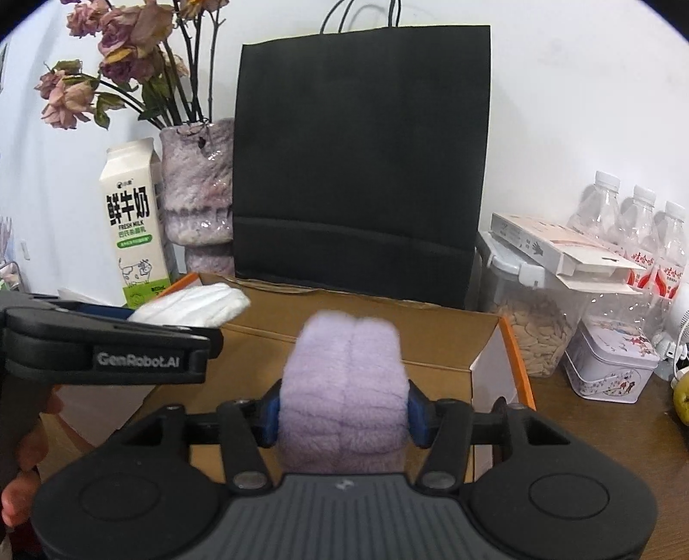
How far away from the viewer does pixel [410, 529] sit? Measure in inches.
1.7in

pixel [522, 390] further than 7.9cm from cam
Yes

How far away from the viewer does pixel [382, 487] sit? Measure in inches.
2.1in

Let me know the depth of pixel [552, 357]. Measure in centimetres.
28.0cm

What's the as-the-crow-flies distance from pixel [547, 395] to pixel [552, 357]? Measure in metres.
0.040m

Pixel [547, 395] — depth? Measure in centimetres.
27.1cm

